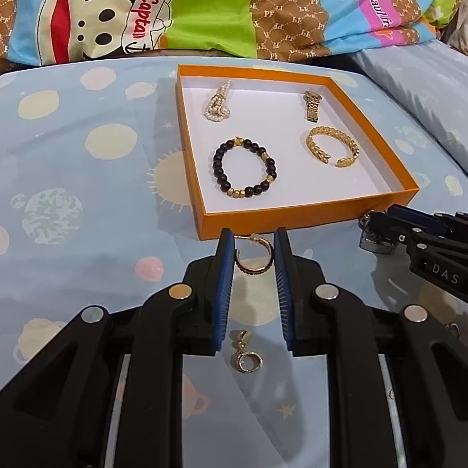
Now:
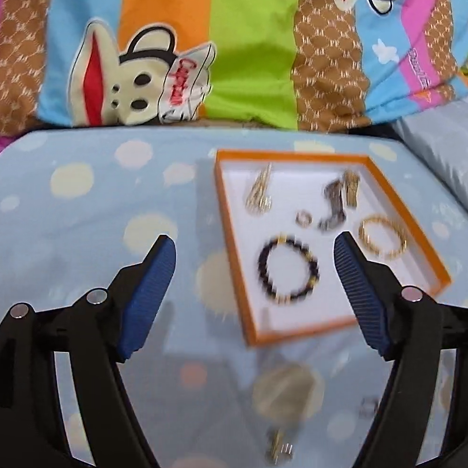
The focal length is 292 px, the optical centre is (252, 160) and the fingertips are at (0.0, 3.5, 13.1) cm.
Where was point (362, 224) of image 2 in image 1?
[310, 135]
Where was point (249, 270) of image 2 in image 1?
[203, 165]
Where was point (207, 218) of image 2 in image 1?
[166, 124]
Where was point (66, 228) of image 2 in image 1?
[32, 141]
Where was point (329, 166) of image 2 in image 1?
[289, 84]
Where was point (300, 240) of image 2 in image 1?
[258, 144]
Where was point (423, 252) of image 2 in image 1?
[386, 162]
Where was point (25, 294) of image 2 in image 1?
out of view
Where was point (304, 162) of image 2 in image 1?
[264, 79]
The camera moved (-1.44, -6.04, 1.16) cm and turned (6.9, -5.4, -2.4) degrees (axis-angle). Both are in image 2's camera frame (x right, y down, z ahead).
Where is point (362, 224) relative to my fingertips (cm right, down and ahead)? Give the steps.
Match in image 1: (310, 135)
Lens distortion: too large to triangulate
Depth by eye: about 30.6 cm
Right of the camera: about 12.3 cm
Down from the camera: about 7.3 cm
From the fingertips = (right, down, depth) - fingertips = (12.3, 7.3, 30.6) - (0.0, 3.5, 13.1) = (12.3, 3.8, 17.5) cm
Between the fingers? no
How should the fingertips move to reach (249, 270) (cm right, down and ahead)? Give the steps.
Match in image 1: (203, 165)
Lens distortion: too large to triangulate
Depth by eye: about 24.0 cm
Right of the camera: about -0.3 cm
Down from the camera: about 9.5 cm
From the fingertips = (right, down, depth) - fingertips = (-0.3, 9.5, 24.0) - (0.0, 3.5, 13.1) = (-0.3, 6.0, 10.9) cm
Between the fingers? no
